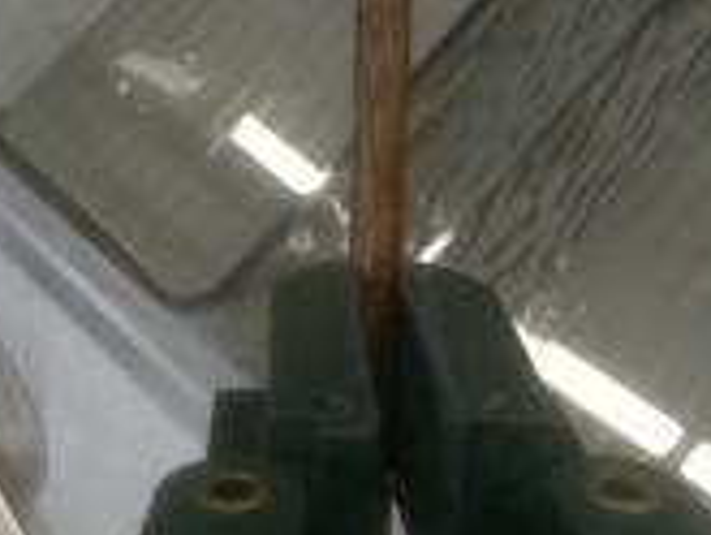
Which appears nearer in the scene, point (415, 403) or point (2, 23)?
point (415, 403)

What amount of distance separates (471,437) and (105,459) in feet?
0.703

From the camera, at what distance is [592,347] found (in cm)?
25.2

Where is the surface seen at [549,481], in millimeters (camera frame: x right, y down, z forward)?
(14, 16, 70)

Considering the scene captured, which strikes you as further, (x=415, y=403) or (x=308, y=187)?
(x=308, y=187)

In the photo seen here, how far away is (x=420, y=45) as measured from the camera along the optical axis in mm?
296

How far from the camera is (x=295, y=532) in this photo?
0.202 feet

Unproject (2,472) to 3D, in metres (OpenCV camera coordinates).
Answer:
(-0.102, 0.059, 0.264)

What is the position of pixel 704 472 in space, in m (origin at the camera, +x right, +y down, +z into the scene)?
(0.085, 0.050, 0.235)

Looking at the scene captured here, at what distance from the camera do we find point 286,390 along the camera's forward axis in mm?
73

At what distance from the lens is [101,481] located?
26.2cm

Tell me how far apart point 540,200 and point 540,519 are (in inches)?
6.13

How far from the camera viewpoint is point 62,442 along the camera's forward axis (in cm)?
26.8

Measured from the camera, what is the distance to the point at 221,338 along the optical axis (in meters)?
0.214

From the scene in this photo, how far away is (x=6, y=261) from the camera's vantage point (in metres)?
0.295

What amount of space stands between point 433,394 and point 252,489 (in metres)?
0.017

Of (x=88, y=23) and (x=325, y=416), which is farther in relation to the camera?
(x=88, y=23)

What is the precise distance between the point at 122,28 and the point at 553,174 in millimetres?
176

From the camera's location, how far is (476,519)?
0.072 m

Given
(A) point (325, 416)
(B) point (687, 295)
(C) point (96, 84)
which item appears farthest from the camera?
(C) point (96, 84)

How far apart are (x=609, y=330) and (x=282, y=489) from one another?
0.660 feet

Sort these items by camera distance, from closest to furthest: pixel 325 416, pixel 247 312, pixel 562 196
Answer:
pixel 325 416 → pixel 247 312 → pixel 562 196

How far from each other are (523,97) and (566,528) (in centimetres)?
20.9
